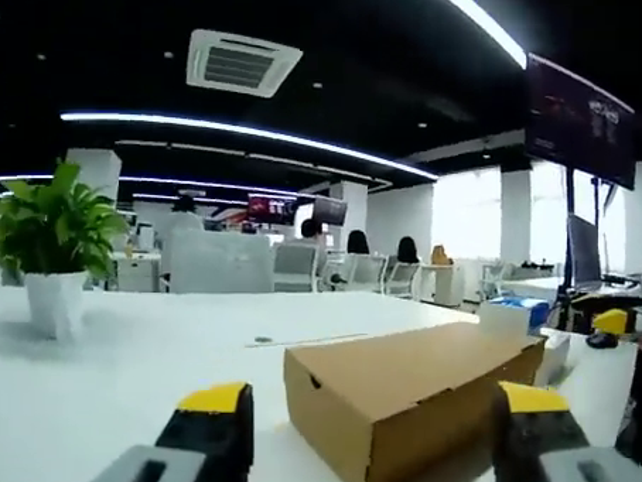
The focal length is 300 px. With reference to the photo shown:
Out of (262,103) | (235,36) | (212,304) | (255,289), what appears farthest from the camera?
(262,103)

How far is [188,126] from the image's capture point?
3.973 metres

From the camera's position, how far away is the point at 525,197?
13.547ft

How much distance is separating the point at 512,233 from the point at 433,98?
2812 mm

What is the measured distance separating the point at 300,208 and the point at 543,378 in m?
3.887

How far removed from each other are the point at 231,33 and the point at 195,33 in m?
0.284

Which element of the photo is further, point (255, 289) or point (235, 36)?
point (235, 36)

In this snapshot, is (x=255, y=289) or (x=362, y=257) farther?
(x=362, y=257)

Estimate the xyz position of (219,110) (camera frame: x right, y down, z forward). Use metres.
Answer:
(-1.331, -1.649, 3.397)

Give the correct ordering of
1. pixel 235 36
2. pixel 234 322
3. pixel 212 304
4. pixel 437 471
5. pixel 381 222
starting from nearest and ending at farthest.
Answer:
1. pixel 437 471
2. pixel 234 322
3. pixel 212 304
4. pixel 235 36
5. pixel 381 222

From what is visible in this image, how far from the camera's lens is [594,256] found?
750 mm

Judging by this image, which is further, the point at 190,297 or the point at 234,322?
the point at 190,297

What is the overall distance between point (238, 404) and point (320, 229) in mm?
2936

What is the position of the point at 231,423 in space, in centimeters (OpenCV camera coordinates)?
(-3.0, 5.5, 7.7)

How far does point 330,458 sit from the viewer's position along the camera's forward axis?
0.712 feet

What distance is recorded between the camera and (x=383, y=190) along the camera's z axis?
6.189m

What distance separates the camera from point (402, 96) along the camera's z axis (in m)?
3.064

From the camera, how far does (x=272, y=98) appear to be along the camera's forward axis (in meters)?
3.178

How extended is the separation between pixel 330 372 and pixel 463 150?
4.840 metres

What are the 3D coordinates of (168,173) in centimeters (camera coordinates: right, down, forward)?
(-328.3, -146.1, 566.9)

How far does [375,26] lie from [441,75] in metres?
0.991

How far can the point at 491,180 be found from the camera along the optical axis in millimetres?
4729

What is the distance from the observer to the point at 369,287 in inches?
122.26
